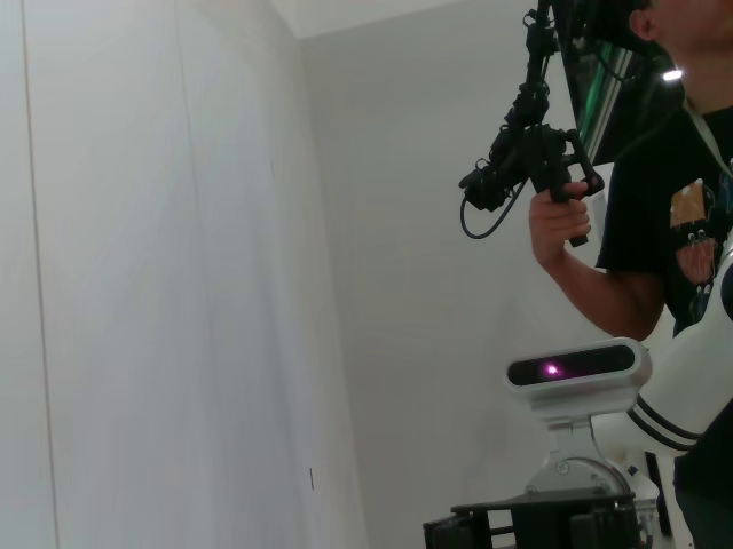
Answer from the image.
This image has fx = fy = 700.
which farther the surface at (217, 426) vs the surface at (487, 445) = surface at (487, 445)
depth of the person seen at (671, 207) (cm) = 102
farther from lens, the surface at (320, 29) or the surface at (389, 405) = surface at (320, 29)
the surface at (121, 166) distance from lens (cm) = 85
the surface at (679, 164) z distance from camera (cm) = 101
